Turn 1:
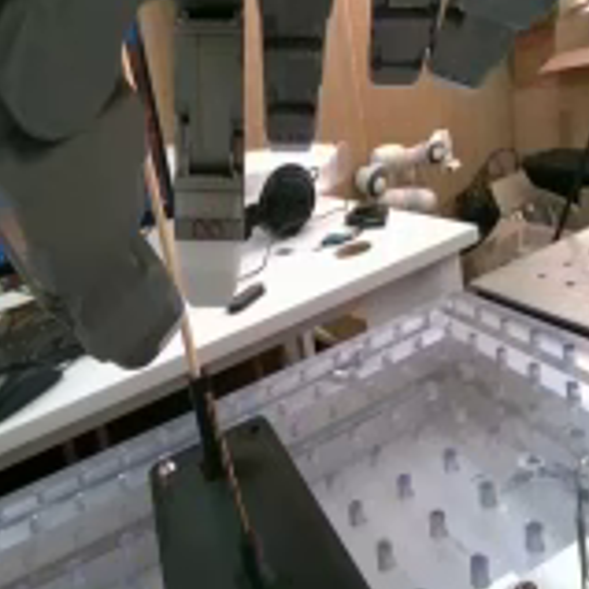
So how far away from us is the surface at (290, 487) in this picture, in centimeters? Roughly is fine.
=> 23
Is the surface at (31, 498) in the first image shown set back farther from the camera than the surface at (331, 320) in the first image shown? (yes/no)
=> No
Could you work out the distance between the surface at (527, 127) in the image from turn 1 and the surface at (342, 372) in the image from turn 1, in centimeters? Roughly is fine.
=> 317
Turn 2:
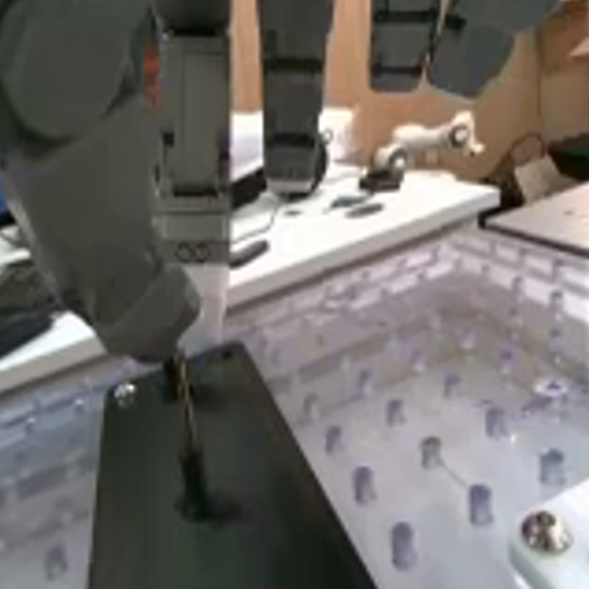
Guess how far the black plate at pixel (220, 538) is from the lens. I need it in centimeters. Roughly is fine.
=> 14
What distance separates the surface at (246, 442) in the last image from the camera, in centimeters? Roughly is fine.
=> 18
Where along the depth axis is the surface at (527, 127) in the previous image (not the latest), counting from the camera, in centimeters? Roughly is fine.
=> 308
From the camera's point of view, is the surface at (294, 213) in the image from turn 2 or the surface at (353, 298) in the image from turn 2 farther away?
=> surface at (294, 213) in the image from turn 2
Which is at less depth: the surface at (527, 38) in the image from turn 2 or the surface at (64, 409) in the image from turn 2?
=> surface at (64, 409) in the image from turn 2
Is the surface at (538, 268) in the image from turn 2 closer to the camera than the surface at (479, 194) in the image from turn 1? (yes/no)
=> Yes
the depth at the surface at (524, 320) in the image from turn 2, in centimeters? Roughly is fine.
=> 23
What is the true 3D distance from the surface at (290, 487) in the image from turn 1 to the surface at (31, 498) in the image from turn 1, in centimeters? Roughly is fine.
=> 17
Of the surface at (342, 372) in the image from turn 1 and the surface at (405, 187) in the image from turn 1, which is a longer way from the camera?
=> surface at (405, 187) in the image from turn 1
